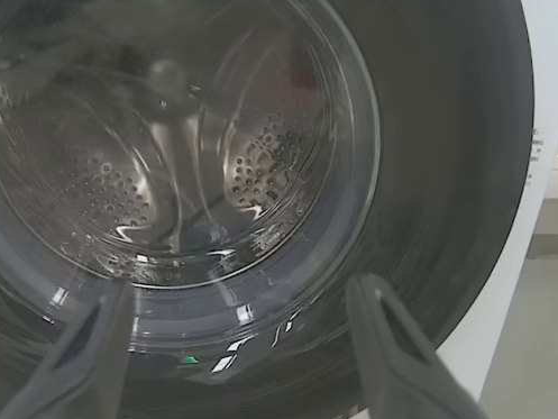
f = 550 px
camera to the spot at (266, 361) distance pls
Give it in m.
Answer: 0.462 meters
camera to the spot at (232, 216) distance pls
Give it in m.
Answer: 0.467 meters
camera to the spot at (241, 155) distance pls
Give it in m.
Answer: 0.448 meters
camera to the spot at (357, 19) distance pls
Give it in m.
Answer: 0.380 meters
camera to the spot at (254, 211) distance pls
Give it in m.
Answer: 0.467 meters
camera to the spot at (277, 356) distance pls
Give it in m.
Answer: 0.464 meters
Distance of the spot at (147, 39) from the lens, in m?
Answer: 0.393 meters
Judging from the image, how far is the spot at (147, 39) from the spot at (277, 356), in m?
Answer: 0.274 meters
